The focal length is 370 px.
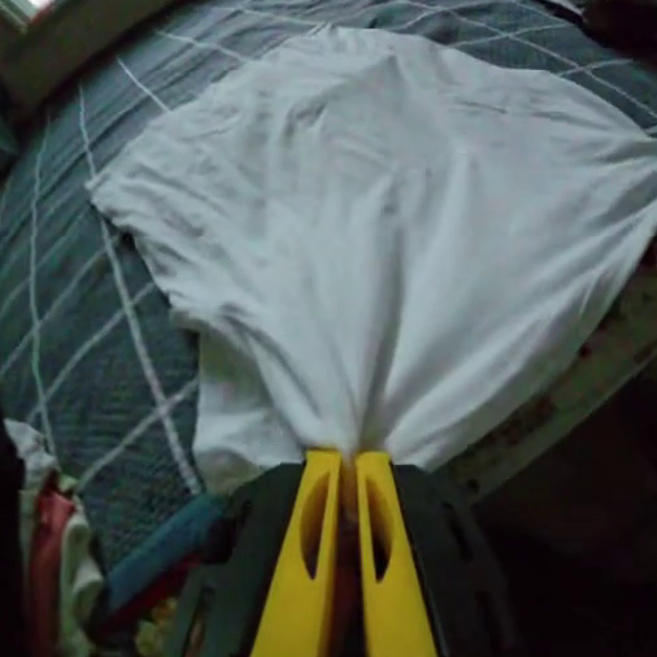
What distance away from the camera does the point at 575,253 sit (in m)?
0.308

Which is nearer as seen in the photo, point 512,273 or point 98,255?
point 512,273

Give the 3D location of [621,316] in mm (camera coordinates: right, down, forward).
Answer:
(281, -34, 297)

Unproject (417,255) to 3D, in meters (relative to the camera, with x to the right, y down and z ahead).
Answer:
(0.086, -0.076, 0.366)

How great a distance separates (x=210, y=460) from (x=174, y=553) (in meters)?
0.107

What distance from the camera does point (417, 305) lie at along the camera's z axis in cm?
32.9

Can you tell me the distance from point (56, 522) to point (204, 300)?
31.4 centimetres

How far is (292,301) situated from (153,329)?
0.643 ft

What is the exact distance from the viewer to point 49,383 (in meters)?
0.484

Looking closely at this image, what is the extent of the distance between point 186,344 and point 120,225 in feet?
1.009

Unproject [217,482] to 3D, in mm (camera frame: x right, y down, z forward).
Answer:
(-105, 135, 306)

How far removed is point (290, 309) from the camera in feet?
1.199

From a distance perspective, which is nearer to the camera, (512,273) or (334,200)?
(512,273)

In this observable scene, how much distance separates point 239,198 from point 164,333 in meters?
0.206

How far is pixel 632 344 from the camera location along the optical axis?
0.299 metres

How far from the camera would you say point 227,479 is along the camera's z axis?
0.301m

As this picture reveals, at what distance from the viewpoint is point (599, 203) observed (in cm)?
33.8

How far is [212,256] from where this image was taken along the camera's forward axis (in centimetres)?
45.6

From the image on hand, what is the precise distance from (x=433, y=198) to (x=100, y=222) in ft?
1.890

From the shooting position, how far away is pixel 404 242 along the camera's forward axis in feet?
1.244
